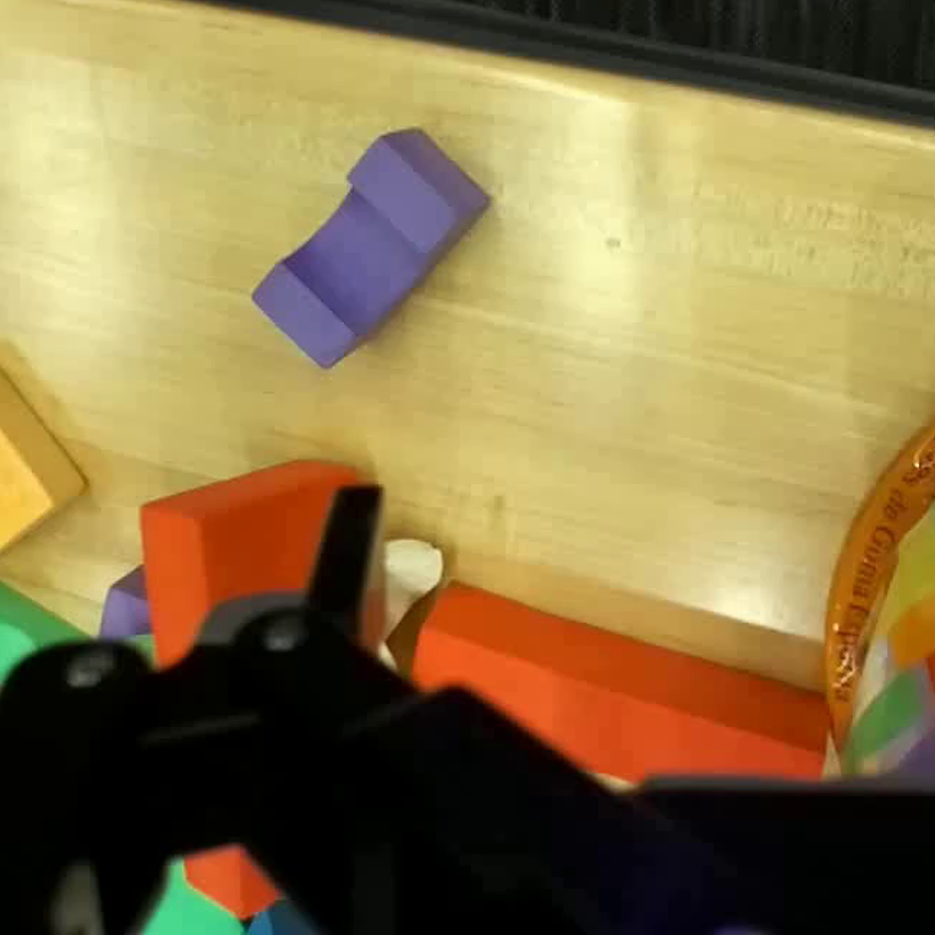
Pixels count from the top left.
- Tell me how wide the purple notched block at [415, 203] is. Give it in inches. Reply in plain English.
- The real width of the purple notched block at [415, 203] is roughly 1.5 inches.
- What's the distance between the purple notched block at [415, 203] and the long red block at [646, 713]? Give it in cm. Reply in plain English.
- The segment joining the purple notched block at [415, 203] and the long red block at [646, 713] has a length of 19.6 centimeters.
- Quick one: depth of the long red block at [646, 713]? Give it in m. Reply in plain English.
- Relative to the camera, the long red block at [646, 713] sits at a depth of 0.379 meters.
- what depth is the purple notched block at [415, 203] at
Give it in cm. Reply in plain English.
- The distance between the lens and the purple notched block at [415, 203] is 33.8 centimeters.
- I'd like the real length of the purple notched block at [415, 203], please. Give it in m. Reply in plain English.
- A ruler laid along the purple notched block at [415, 203] would read about 0.080 meters.
